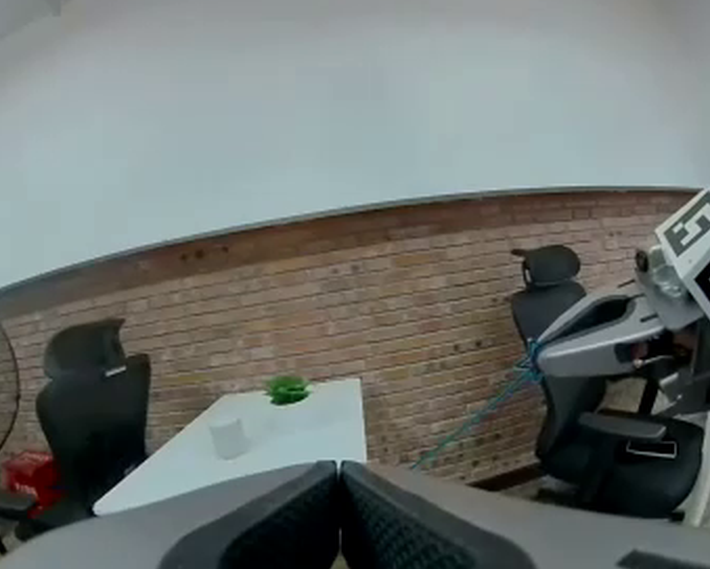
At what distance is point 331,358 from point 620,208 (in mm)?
1780

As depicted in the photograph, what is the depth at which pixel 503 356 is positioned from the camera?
1390 mm

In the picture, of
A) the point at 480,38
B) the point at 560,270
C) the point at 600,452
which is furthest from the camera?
the point at 480,38

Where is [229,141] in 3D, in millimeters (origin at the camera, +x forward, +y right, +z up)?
(1159, -496, 583)

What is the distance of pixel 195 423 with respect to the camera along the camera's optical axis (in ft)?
3.104

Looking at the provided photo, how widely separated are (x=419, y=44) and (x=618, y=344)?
1.508 m

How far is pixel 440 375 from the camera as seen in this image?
53.42 inches

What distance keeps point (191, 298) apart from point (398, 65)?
52.80 inches

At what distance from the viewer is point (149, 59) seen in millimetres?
1120

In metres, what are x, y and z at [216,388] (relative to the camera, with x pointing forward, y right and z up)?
(1.258, -0.601, -0.451)

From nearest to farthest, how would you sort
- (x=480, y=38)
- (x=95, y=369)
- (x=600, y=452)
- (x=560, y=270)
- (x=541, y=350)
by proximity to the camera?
(x=541, y=350), (x=600, y=452), (x=95, y=369), (x=560, y=270), (x=480, y=38)

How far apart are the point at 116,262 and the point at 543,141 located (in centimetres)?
203.4

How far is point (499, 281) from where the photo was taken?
1.400m

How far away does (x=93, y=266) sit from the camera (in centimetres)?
121.7

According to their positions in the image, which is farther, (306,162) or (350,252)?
(350,252)

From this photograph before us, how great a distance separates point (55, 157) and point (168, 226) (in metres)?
0.758

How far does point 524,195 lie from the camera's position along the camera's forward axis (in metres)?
1.428

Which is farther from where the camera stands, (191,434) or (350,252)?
(350,252)

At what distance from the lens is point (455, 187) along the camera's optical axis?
124.7 centimetres

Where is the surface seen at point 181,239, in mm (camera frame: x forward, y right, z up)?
(1160, -694, 188)

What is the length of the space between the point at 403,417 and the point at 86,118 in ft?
6.623

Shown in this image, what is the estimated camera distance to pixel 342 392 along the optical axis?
44.05 inches

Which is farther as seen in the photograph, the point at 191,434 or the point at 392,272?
the point at 392,272
